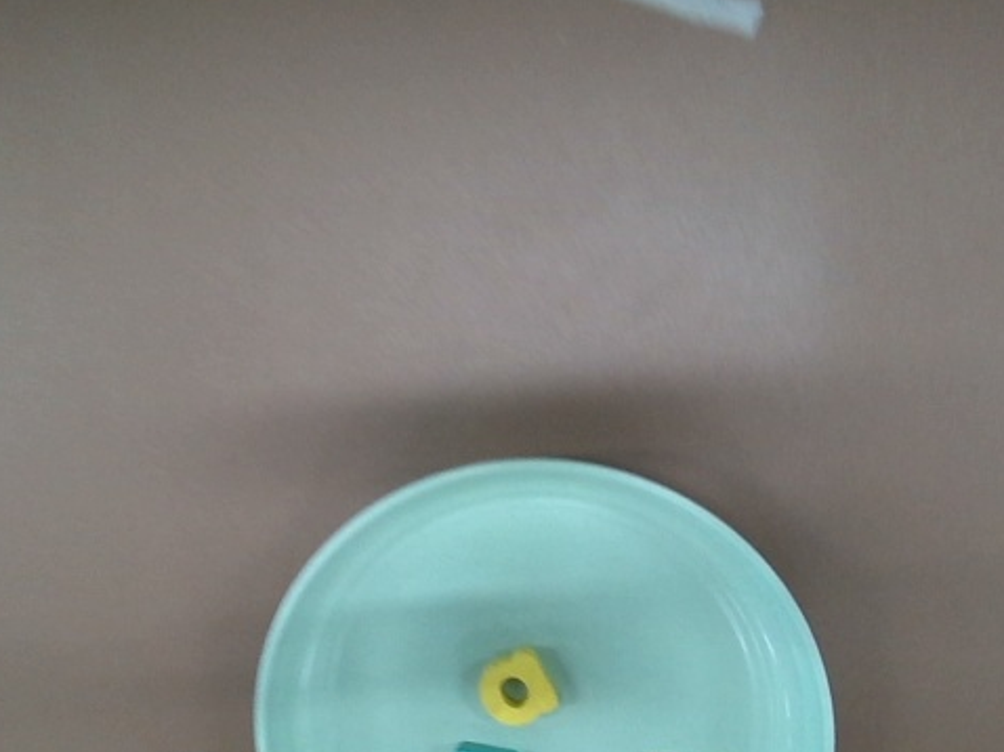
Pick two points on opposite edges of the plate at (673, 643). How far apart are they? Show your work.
True span ≈ 19.4 cm
Edges: (255, 714), (830, 714)
Apparent span = 830 − 255 = 575 px
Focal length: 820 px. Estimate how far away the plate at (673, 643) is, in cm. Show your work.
Distance from the camera = focal length × true span / apparent span = 820 × 19.4 / 575 = 27.7 cm
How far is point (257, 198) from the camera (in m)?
0.281
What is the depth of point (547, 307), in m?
0.276
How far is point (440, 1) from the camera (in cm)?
26.4
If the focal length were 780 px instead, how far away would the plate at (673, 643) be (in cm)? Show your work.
Distance from the camera = focal length × true span / apparent span = 780 × 19.4 / 575 = 26.3 cm
